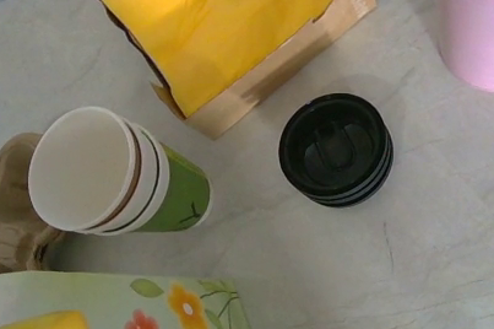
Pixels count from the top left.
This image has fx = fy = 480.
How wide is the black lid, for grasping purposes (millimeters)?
roughly 88 mm
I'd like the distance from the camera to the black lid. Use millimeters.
roughly 404 mm
